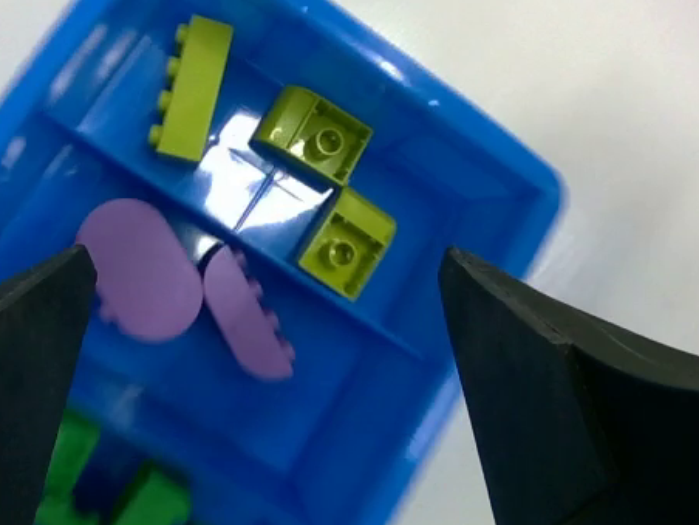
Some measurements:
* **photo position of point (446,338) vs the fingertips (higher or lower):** lower
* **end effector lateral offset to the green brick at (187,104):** left 3.8 centimetres
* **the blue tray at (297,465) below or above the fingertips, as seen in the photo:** below
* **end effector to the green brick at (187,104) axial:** 11.6 centimetres
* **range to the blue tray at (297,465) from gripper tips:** 18.2 centimetres
